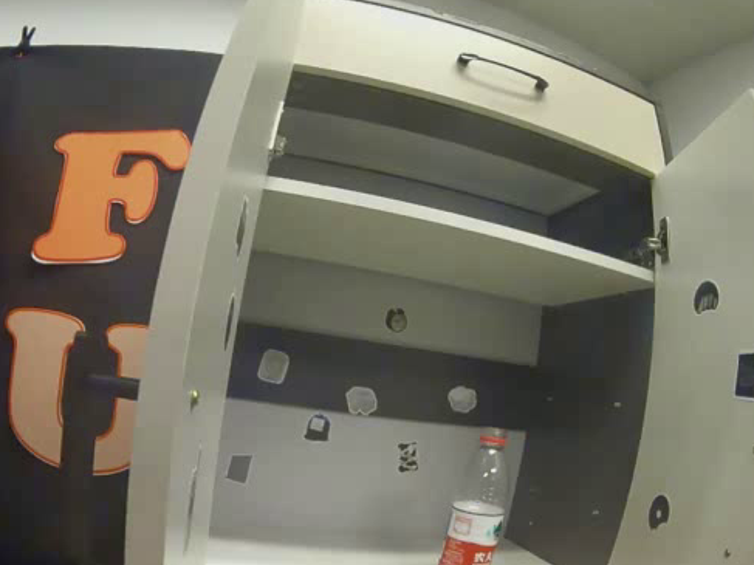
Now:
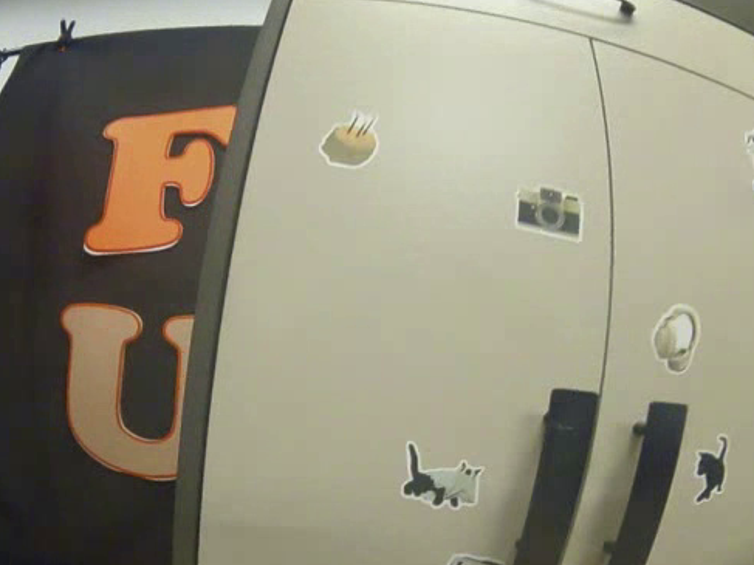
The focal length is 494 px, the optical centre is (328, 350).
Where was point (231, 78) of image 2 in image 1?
[183, 104]
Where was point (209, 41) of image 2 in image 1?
[162, 63]
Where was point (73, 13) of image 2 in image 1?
[34, 18]
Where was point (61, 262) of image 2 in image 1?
[7, 267]
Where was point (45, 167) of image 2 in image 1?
out of view
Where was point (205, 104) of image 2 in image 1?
[153, 126]
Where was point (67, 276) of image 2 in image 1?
[13, 281]
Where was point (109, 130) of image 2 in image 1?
[60, 143]
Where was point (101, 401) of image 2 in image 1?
[42, 402]
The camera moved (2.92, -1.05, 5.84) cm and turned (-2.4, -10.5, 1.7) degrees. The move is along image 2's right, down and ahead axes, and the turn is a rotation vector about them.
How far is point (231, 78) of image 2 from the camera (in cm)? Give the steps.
Same point in image 1: (183, 104)
Lens distortion: too large to triangulate
Depth ≈ 80.6 cm
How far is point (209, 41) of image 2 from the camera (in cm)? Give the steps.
Same point in image 1: (162, 63)
Lens distortion: too large to triangulate
Depth ≈ 81.6 cm
